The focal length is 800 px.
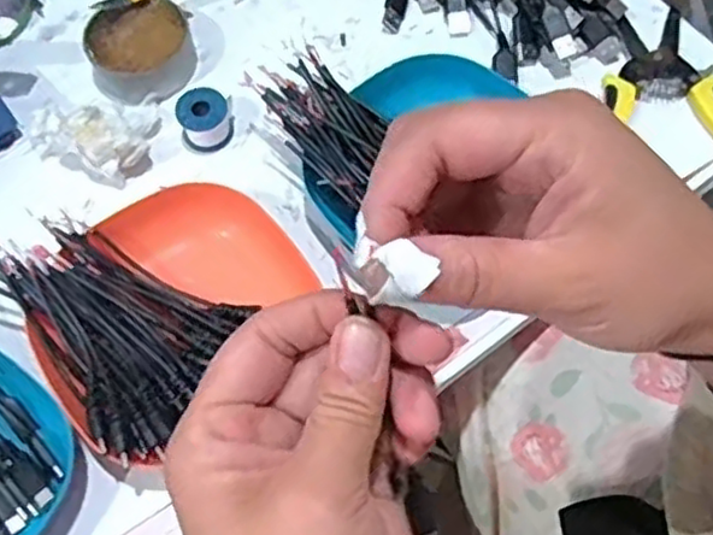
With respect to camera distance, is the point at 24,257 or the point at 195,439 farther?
the point at 24,257

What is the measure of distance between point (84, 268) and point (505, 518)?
12.09 inches

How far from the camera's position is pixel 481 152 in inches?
8.83

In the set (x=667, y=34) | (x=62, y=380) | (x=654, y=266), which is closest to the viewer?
(x=654, y=266)

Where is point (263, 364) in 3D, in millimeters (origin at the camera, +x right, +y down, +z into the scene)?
(-28, 30, 246)

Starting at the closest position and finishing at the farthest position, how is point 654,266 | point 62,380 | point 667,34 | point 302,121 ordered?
point 654,266 → point 62,380 → point 302,121 → point 667,34

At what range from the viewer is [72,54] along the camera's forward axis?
525 mm

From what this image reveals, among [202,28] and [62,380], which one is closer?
[62,380]

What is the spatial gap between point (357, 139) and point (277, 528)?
0.896ft

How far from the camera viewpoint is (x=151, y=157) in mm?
490

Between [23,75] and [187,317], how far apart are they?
0.215m

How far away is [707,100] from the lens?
1.577 ft

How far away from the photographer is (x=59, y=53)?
0.527 m

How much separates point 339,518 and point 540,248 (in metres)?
0.093

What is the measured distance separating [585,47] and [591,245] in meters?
0.324

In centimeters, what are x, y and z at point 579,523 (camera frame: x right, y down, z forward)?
(12.4, 14.3, 44.4)

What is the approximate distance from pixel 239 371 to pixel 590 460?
29.8 cm

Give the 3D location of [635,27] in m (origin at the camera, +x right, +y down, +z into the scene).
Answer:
(0.183, -0.158, 0.522)

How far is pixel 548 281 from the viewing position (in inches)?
8.84

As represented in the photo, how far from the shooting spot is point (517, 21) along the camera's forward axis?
508mm

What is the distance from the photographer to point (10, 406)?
0.415 m

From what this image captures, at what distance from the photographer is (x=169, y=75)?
51.0 centimetres

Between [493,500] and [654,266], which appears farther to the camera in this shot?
[493,500]
